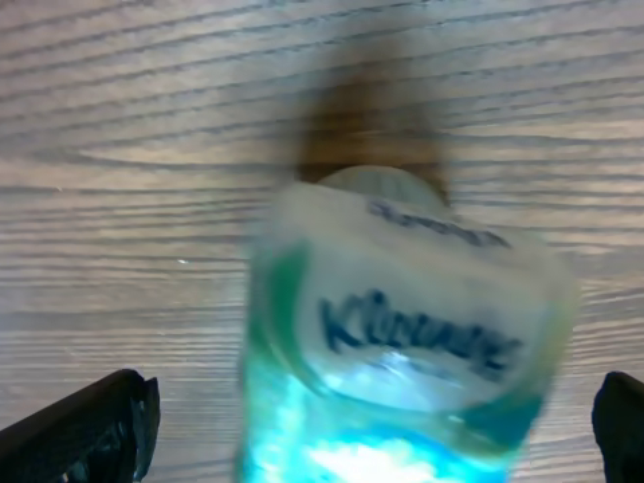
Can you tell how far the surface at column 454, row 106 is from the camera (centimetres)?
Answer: 15
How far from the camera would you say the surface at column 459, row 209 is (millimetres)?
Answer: 170
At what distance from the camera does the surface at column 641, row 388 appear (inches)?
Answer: 3
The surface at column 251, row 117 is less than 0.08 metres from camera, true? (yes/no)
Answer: no
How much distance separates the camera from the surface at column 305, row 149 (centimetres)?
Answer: 17
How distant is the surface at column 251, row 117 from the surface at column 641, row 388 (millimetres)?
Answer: 142
